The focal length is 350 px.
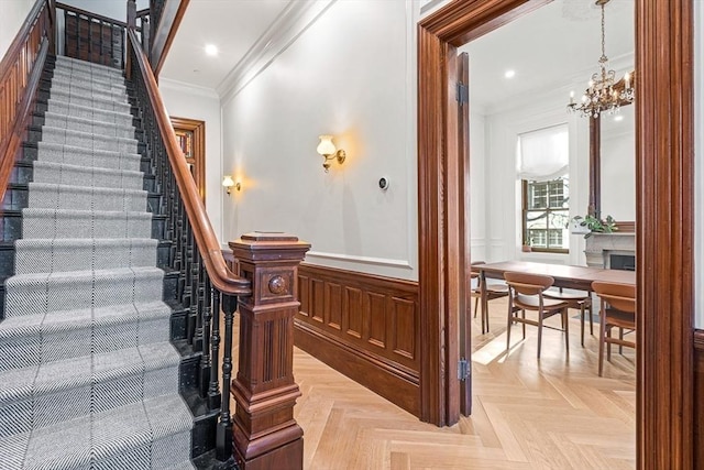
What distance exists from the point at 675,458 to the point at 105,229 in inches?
117

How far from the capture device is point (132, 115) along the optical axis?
3.55 metres

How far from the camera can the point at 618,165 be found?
15.2ft

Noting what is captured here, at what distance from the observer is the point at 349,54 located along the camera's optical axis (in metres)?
2.84

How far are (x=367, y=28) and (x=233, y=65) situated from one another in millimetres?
2918

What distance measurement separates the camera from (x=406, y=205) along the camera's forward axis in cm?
232

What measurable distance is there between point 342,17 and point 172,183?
1937 millimetres

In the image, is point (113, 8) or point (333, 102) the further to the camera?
point (113, 8)

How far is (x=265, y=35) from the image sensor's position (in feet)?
13.2

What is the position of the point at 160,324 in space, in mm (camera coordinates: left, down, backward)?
(994, 461, -1803)

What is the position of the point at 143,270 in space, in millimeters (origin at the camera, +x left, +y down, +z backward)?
(1237, 209, -2066)

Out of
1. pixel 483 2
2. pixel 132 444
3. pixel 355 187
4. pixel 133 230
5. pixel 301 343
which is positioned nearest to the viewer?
pixel 132 444

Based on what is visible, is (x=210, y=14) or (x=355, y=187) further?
(x=210, y=14)

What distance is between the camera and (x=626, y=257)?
4457 mm

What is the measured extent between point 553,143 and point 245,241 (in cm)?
577

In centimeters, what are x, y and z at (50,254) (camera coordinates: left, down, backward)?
(163, 11, -188)

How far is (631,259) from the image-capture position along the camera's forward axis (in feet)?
14.4

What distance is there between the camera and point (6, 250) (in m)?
1.76

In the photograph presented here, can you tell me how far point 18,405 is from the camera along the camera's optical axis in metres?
1.30

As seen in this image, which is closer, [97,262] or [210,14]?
[97,262]

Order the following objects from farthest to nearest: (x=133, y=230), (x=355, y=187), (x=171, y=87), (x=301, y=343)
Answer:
(x=171, y=87) → (x=301, y=343) → (x=355, y=187) → (x=133, y=230)

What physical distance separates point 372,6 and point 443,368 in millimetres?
2558

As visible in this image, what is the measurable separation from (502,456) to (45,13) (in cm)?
564
